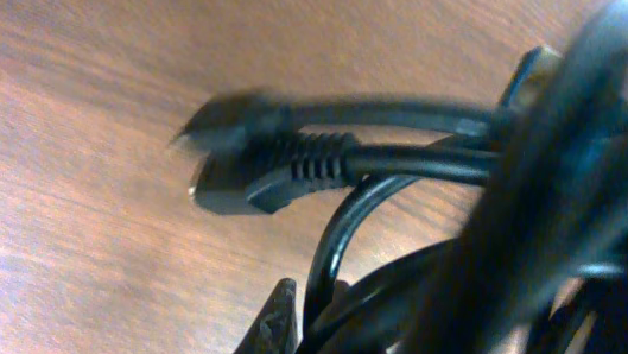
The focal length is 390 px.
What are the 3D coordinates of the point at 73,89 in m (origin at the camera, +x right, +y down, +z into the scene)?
(-0.146, -0.053, 0.233)

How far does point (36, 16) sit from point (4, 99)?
52 mm

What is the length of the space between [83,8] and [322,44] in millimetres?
151

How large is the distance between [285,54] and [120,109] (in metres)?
0.11

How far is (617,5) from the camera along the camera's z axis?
0.34 m

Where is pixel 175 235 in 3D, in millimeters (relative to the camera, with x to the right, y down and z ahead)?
(-91, 39, 257)

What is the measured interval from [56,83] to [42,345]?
0.16 metres

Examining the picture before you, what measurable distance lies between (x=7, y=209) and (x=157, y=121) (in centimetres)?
9.9

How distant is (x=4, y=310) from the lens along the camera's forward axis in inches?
9.23

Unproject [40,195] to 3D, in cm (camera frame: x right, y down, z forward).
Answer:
(-16.4, 1.1, 23.4)

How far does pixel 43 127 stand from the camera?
231 mm

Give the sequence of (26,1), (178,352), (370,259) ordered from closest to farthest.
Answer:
1. (26,1)
2. (178,352)
3. (370,259)

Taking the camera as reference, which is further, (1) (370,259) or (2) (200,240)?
(1) (370,259)

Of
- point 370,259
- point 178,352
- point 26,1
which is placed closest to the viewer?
point 26,1

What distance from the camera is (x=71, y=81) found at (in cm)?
23.2

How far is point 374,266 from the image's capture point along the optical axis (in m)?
0.30

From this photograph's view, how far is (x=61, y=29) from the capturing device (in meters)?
0.23

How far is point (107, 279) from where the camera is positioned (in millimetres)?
248

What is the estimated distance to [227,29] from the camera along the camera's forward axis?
0.25m

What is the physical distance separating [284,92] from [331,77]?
0.04 m

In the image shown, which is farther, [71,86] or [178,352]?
[178,352]

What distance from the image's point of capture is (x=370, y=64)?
0.28m
